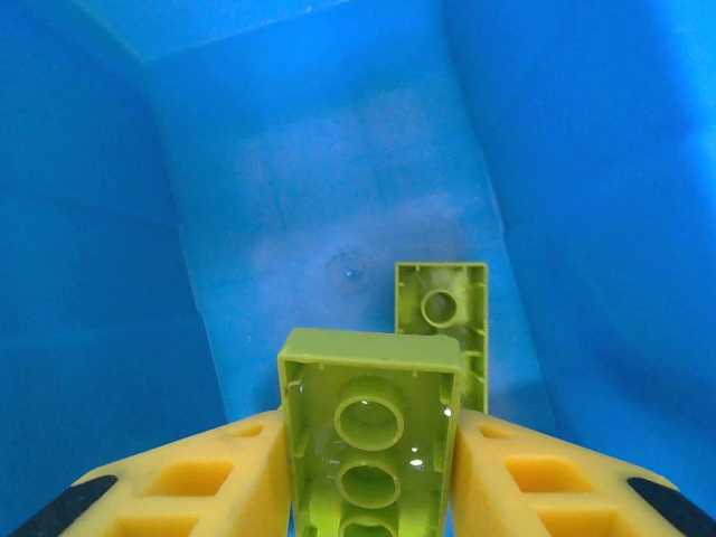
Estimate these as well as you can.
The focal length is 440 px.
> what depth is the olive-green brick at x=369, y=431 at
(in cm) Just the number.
8.1
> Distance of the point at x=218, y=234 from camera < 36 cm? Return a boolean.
True
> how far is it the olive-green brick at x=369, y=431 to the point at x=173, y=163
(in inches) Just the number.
5.7
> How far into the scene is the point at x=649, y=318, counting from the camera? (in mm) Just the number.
90
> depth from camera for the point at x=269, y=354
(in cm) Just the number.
17.3
